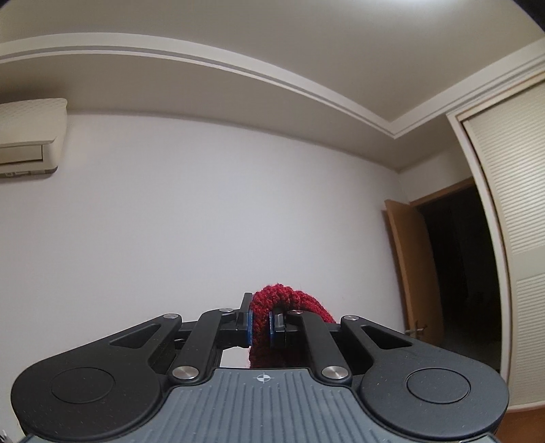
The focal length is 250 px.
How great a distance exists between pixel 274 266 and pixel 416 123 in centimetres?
172.4

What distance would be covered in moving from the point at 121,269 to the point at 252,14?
1374 mm

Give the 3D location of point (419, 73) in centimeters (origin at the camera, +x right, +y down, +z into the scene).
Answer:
(115.6, -118.2, 134.9)

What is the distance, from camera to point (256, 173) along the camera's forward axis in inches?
59.53

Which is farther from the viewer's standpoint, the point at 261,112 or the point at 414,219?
the point at 414,219

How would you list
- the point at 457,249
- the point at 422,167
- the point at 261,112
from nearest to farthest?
1. the point at 261,112
2. the point at 422,167
3. the point at 457,249

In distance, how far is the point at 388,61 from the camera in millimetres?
1285

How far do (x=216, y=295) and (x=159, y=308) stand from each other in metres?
0.271

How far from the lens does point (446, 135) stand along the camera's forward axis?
185.0cm

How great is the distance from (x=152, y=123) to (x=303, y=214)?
104.8cm

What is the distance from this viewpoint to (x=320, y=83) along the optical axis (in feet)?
4.966

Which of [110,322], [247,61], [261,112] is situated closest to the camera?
[110,322]

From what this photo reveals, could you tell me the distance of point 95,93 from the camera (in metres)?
0.962

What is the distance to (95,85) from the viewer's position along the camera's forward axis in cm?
92.2

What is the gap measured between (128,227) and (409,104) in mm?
2205

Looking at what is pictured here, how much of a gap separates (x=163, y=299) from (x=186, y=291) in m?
0.110

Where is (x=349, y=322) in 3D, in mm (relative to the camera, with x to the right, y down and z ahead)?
(30, 30, 82)

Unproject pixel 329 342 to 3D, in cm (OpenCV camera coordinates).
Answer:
(2.0, 3.2, 7.1)

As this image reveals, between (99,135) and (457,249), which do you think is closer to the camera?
(99,135)

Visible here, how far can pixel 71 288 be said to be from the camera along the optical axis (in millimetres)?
802

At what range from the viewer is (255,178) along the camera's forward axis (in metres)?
1.494

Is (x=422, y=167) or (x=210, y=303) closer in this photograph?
(x=210, y=303)

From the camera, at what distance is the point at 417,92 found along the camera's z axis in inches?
60.91
